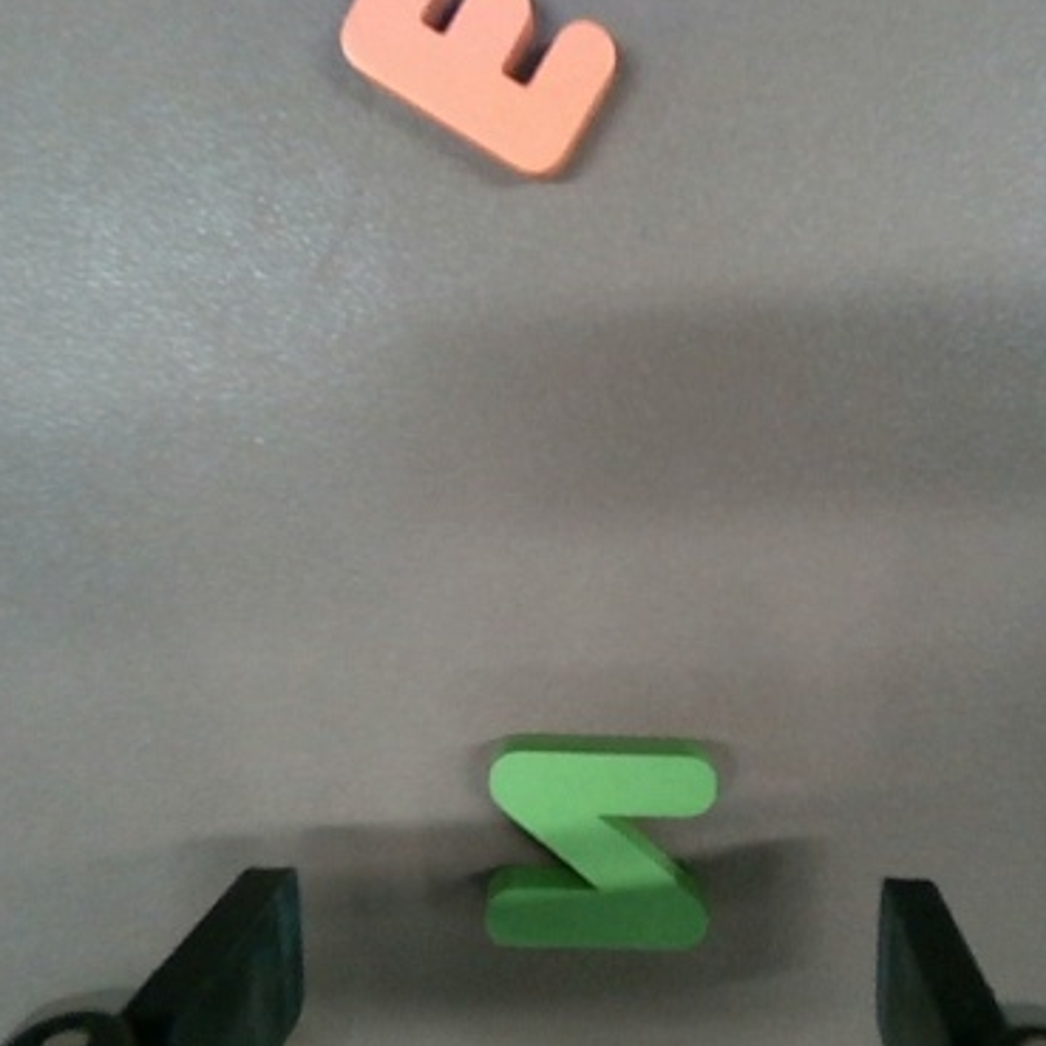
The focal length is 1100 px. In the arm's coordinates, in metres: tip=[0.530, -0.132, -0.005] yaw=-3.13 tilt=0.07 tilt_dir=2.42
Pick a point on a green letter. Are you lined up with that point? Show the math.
Green letter: pixel (571, 789)
Spot straight below the gripper: (589, 940)
Gap right in the image ≈ -0.002 m
Gap up in the image ≈ 0.026 m
Image right, in the arm's axes = (cos(yaw), sin(yaw)) = (cos(-3.13), sin(-3.13)) = (-1.000, -0.012)
Image up, in the arm's axes = (-sin(yaw), cos(yaw)) = (0.012, -1.000)
Move = gap right · image right + gap up · image up = -0.002 · (-1.000, -0.012) + 0.026 · (0.012, -1.000) = (0.002, -0.026) m
Target = tip + move = (0.530, -0.132) + (0.002, -0.026) = (0.532, -0.158) m
Length of the move = √(0.002² + (-0.026)²) = 0.026 m
Lined up (within 0.02 m)? 0.026 ≥ 0.02, so no
